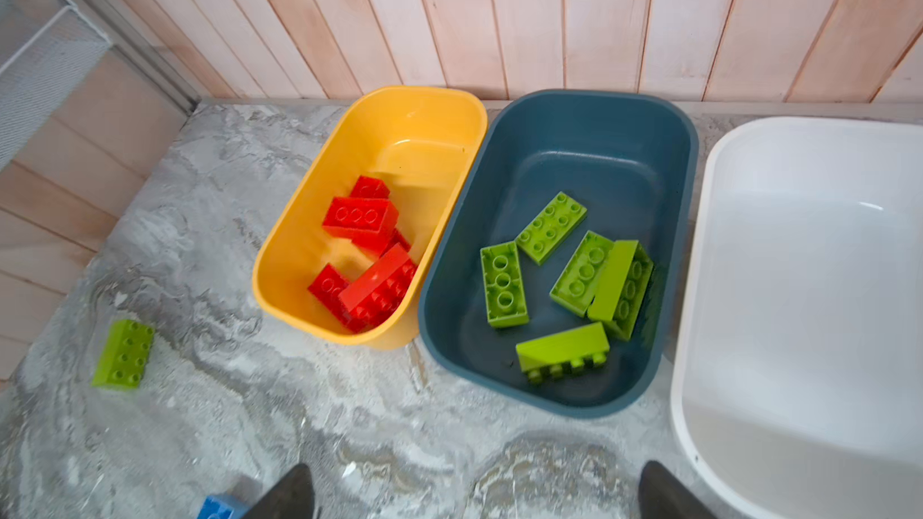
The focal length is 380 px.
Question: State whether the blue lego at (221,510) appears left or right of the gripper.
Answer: left

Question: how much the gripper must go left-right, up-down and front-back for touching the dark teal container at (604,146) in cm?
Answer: 11.7 centimetres to the right, 2.5 centimetres up and 31.2 centimetres forward

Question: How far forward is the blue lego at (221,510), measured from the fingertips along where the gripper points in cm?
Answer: 12.6 centimetres

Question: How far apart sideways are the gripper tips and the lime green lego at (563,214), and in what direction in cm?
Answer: 7.3 centimetres to the right

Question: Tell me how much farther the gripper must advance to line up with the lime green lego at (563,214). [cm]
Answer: 26.5 centimetres

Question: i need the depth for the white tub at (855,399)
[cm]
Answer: 24.6 centimetres

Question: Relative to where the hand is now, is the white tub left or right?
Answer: right

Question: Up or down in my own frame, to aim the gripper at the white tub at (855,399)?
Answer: down

